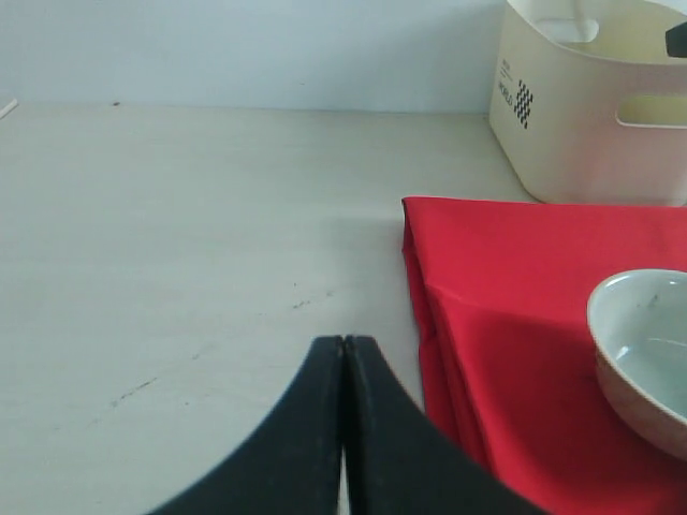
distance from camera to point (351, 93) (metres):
0.631
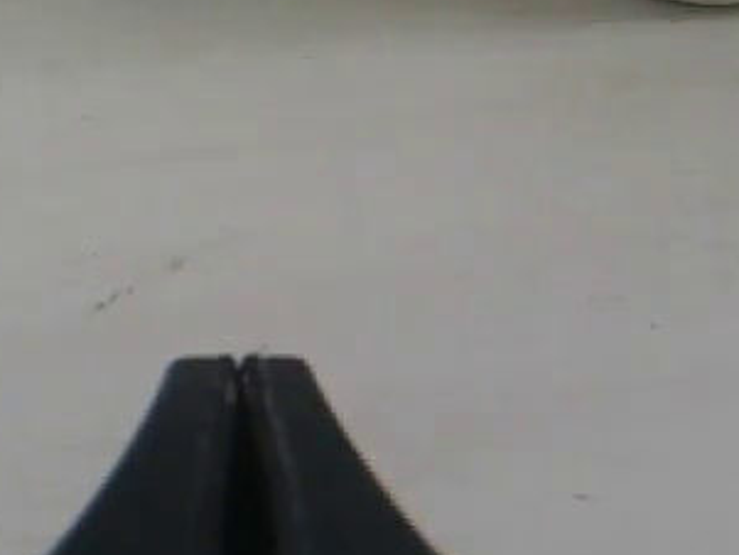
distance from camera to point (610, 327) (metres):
0.366
